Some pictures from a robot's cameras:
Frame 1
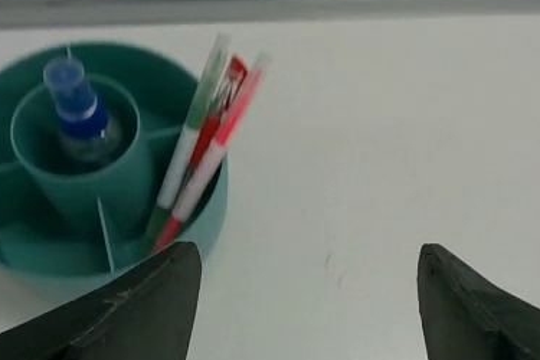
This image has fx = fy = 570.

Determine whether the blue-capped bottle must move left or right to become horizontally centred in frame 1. right
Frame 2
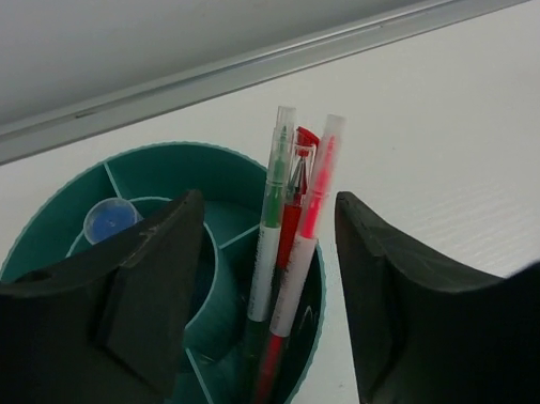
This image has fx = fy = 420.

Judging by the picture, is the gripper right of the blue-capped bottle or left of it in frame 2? right
